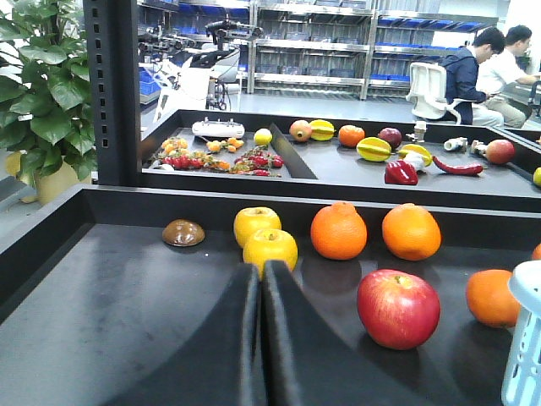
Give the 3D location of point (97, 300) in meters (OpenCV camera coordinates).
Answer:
(-0.220, 0.155, 0.555)

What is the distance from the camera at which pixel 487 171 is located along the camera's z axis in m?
1.31

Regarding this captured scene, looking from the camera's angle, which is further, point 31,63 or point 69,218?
point 31,63

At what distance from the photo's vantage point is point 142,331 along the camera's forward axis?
0.51 meters

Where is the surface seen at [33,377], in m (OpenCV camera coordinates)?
(-0.235, 0.198, 0.426)

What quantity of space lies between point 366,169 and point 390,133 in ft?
0.94

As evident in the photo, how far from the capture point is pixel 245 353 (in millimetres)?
72

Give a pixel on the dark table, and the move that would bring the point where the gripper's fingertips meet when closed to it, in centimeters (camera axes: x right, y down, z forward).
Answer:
[102, 314], offset (-20.3, 13.5, 40.9)

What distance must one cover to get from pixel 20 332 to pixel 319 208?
0.51 meters

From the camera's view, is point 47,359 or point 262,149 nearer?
point 47,359

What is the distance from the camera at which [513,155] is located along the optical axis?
53.04 inches

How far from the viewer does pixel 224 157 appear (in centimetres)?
127.0

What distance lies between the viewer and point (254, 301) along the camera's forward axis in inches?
3.62

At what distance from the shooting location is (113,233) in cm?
73.9

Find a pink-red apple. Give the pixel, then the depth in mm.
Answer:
[397,309], 489 mm

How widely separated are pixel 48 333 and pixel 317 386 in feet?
1.71

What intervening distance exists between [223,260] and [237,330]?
0.62 meters

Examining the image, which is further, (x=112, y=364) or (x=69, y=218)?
(x=69, y=218)

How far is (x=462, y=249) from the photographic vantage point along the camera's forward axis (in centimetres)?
80.1
